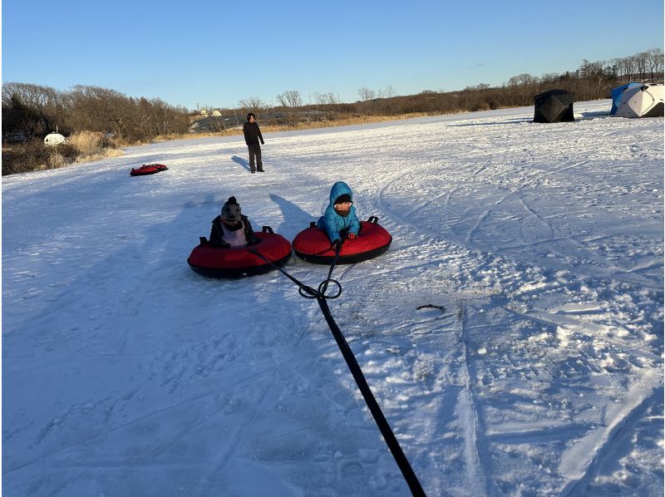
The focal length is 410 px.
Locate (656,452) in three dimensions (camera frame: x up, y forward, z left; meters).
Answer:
(-1.04, 2.07, -1.64)

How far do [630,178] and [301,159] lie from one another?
10580 mm

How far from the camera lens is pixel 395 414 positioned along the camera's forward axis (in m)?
2.46

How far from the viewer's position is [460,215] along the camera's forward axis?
21.1ft

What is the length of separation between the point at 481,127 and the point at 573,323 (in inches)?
785

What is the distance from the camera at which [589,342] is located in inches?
116

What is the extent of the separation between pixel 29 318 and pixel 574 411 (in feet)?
15.9

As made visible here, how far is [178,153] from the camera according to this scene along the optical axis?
933 inches

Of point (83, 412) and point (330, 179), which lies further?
point (330, 179)

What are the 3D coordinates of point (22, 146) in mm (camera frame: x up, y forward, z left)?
(5613, 22531, 17069)

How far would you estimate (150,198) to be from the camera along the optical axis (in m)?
10.4

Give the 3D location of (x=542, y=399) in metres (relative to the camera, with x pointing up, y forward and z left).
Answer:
(-0.92, 2.48, -1.28)

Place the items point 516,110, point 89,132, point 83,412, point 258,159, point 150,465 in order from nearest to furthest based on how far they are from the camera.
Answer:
point 150,465 < point 83,412 < point 258,159 < point 89,132 < point 516,110

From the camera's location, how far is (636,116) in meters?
18.0

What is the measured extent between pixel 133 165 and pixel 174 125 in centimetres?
3195

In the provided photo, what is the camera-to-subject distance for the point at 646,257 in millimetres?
4203

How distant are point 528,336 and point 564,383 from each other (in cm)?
56

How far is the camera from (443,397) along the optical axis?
256 centimetres

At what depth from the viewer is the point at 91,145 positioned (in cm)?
2477

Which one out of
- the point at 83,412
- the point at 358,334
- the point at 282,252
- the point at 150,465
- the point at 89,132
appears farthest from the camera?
the point at 89,132

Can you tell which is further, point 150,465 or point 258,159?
point 258,159

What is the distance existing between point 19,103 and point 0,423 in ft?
135

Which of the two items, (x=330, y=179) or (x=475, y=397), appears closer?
(x=475, y=397)
